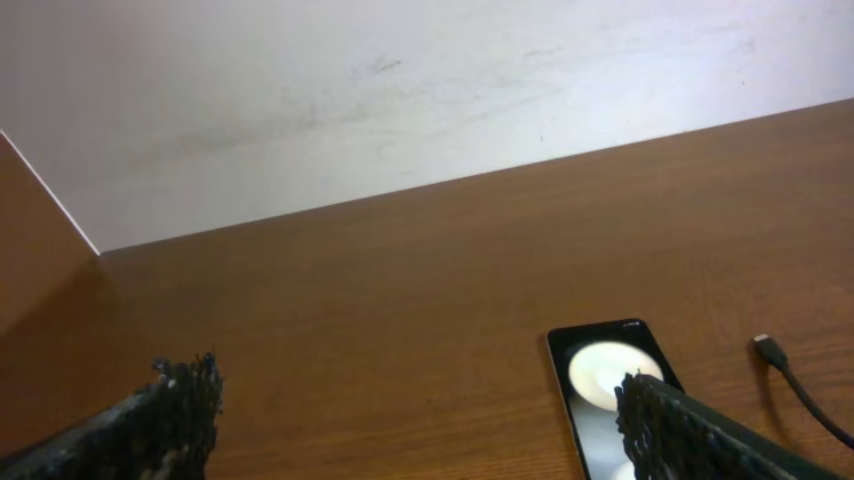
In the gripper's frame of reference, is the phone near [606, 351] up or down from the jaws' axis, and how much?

12.6 cm down

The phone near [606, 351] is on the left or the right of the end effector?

right

